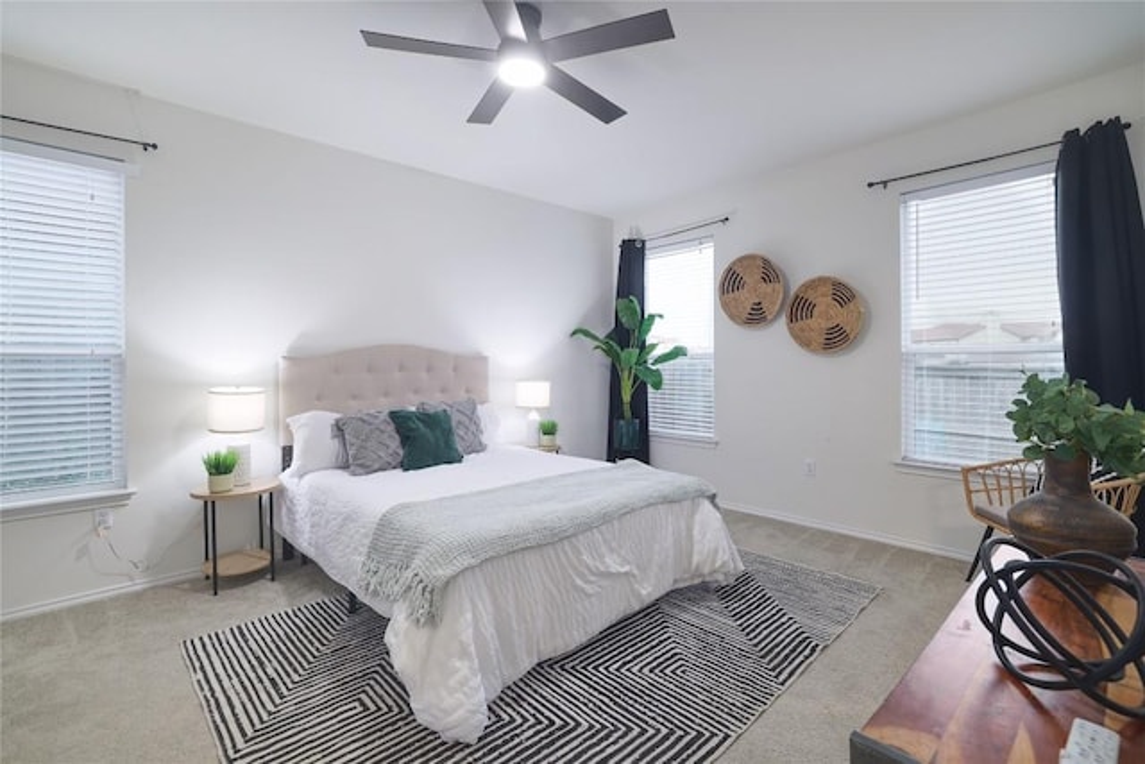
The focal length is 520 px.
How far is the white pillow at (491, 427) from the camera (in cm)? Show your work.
Endpoints: (486, 403), (494, 444)
Actual span ~ 31.9 cm
Span in the image = sqrt((494 - 486)**2 + (444 - 403)**2) = 42 px
Depth = focal length * actual span / span in the image = 520 * 31.9 / 42 = 395.0 cm
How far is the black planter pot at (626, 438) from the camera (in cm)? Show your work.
Endpoints: (626, 418), (626, 458)
Actual span ~ 36.8 cm
Span in the image = 458 - 418 = 40 px
Depth = focal length * actual span / span in the image = 520 * 36.8 / 40 = 478.4 cm
